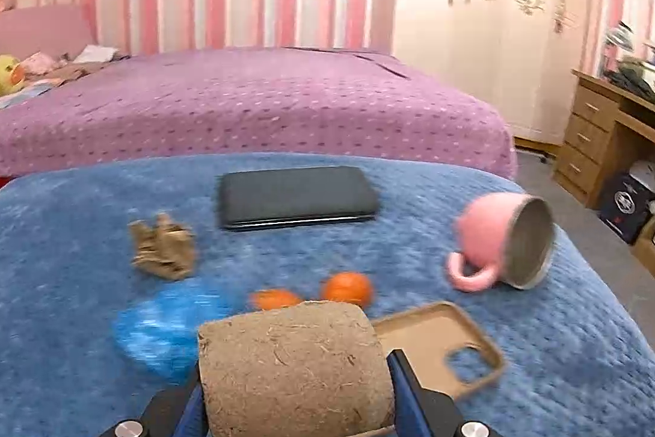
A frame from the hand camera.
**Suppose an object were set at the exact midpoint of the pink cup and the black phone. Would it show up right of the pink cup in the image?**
no

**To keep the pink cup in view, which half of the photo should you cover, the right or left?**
left

